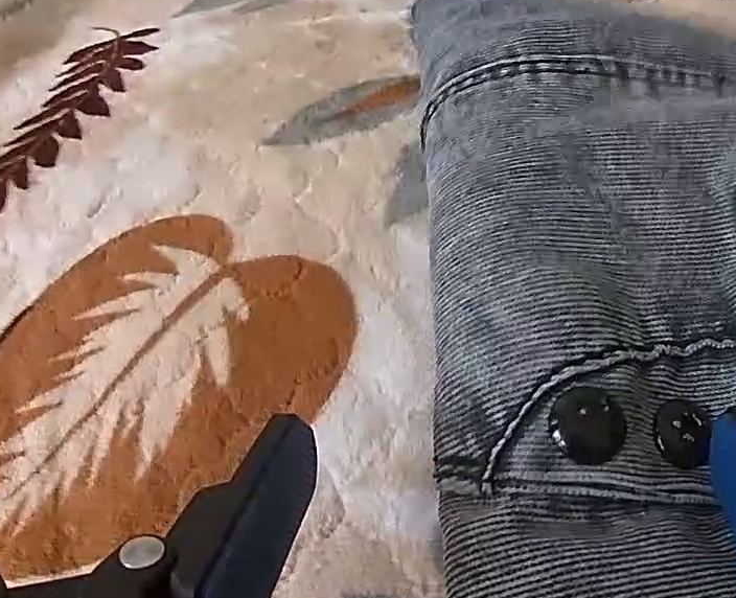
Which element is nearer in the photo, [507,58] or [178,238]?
[507,58]

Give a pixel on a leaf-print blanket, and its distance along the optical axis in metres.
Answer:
[93,184], 0.231 metres

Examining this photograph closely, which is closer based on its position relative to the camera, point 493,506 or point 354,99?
point 493,506

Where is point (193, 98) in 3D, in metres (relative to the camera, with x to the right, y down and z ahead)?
(-0.077, -0.083, 0.260)

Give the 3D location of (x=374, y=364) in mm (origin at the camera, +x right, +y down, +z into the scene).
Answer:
(1, 16, 160)

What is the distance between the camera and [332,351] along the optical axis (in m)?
0.17

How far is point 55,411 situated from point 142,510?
0.04 meters

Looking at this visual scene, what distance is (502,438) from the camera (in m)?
0.11

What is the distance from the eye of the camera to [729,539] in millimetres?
87

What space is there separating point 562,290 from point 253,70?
19.9 cm

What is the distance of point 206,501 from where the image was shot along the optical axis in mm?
90

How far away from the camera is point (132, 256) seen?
200mm

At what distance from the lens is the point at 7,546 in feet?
0.45

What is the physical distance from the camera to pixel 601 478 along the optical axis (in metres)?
0.10

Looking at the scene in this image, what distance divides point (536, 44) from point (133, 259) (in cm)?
13.9

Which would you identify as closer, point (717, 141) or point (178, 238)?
point (717, 141)

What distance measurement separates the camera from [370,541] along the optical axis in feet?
0.43

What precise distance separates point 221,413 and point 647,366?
101 millimetres
